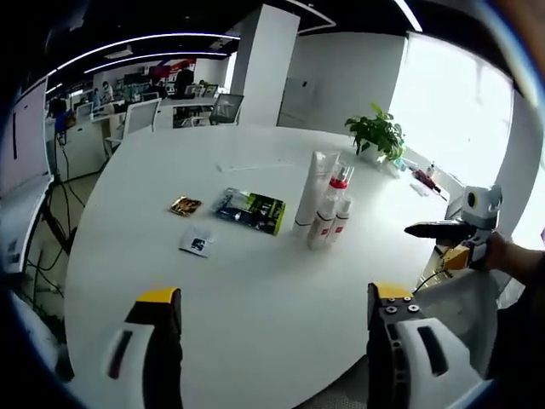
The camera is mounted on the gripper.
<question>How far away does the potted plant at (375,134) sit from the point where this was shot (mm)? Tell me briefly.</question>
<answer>It's 853 mm away.</answer>
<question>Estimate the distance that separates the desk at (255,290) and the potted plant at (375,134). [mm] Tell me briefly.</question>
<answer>The distance is about 999 mm.</answer>
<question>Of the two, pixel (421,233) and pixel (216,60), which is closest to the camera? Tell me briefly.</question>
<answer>That would be pixel (421,233).</answer>
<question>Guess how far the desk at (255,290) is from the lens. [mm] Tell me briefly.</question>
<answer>Estimated at 259 mm.</answer>
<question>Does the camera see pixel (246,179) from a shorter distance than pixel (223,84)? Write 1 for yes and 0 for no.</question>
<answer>1</answer>
